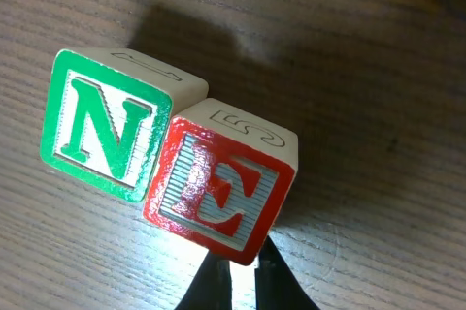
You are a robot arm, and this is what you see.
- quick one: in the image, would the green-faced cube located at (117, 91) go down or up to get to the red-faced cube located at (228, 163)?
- Down
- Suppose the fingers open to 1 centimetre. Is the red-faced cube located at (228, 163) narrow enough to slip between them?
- Nope
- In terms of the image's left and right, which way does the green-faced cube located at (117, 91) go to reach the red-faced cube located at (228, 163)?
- Right
